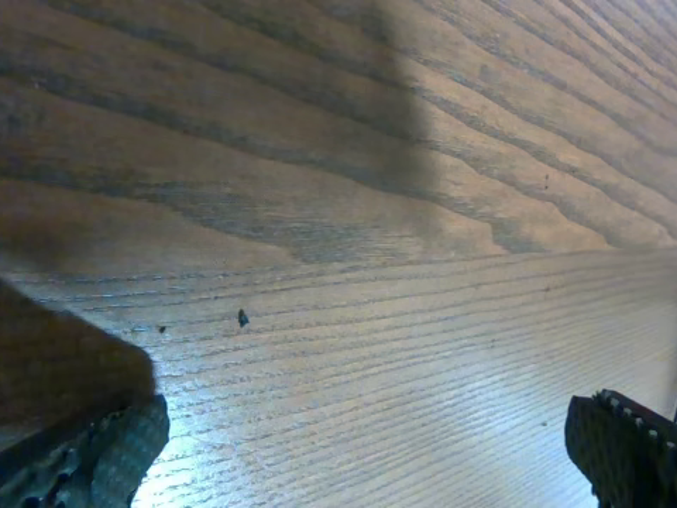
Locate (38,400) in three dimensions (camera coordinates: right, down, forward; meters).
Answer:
(-0.056, 0.027, 0.088)

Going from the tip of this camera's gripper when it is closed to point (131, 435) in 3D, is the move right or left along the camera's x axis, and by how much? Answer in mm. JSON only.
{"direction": "left", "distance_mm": 44}

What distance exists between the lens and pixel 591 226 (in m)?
0.20

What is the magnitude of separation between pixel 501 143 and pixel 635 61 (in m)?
0.10

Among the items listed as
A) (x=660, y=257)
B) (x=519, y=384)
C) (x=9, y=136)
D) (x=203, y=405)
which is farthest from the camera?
(x=660, y=257)

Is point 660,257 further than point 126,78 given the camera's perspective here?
Yes

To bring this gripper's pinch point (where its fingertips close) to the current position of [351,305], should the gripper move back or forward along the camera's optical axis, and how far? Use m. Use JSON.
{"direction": "forward", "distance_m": 0.034}

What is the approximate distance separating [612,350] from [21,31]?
291 millimetres

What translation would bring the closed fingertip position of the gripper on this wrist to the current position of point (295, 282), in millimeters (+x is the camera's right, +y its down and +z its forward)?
(-16, -27, 21)

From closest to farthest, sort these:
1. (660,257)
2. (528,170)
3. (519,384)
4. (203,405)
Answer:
(203,405), (528,170), (519,384), (660,257)

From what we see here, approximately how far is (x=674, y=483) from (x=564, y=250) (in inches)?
5.66

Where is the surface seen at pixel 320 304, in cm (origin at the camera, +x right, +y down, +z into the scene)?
(-0.4, 1.3, 12.2)

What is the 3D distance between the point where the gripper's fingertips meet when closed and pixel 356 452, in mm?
58

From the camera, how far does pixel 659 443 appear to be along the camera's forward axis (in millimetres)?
69

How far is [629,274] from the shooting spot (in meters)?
0.24

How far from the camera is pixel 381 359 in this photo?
14.1 centimetres

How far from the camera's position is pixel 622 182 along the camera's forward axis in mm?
214

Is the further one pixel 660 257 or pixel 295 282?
pixel 660 257

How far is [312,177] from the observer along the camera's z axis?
0.11 metres

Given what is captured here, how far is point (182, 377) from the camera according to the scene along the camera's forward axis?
104 millimetres

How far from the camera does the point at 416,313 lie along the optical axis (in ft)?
0.48

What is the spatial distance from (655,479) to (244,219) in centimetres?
9.0

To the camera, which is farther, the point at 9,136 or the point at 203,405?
the point at 203,405

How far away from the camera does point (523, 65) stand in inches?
5.87

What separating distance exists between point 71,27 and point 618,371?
31.0 centimetres

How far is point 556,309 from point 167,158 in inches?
7.01

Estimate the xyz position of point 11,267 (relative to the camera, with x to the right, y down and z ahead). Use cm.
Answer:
(-5.6, 0.2, 8.1)
